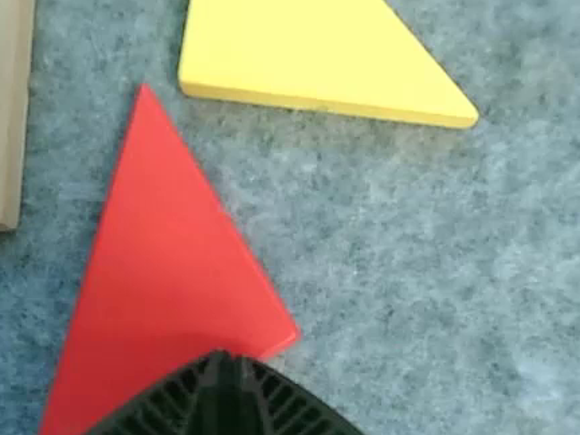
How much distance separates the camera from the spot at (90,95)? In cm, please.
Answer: 14.6 cm.
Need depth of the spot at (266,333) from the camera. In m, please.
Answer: 0.127 m.
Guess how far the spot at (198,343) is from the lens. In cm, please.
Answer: 12.7 cm.
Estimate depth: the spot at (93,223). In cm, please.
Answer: 14.0 cm.
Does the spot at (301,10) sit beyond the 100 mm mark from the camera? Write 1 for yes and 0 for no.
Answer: 1
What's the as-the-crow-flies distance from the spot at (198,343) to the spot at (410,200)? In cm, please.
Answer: 5.9 cm.
